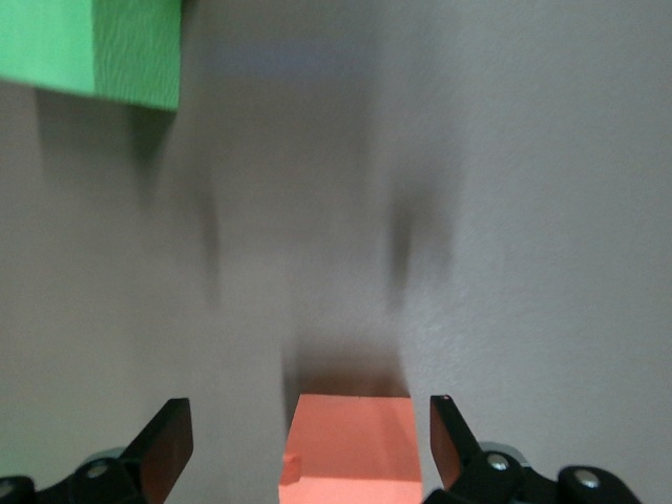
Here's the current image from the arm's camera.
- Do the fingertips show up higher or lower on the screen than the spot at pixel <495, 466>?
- higher
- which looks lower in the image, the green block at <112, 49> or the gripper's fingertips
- the gripper's fingertips
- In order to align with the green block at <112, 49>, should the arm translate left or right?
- left
